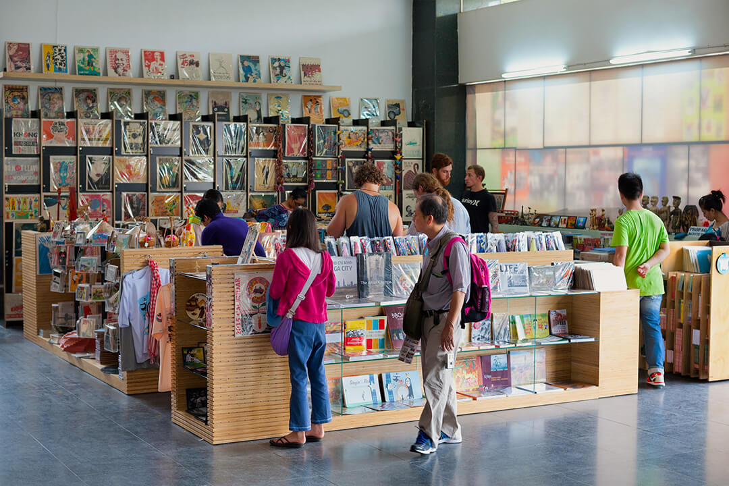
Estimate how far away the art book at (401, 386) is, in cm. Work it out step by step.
Edge pixels: (382, 388), (421, 384)
True span ~ 27.5 cm
Apparent span = sqrt((421 - 382)**2 + (388 - 384)**2) = 39 px
Focal length ~ 890 px
Depth = focal length * true span / apparent span = 890 * 27.5 / 39 = 627.6 cm
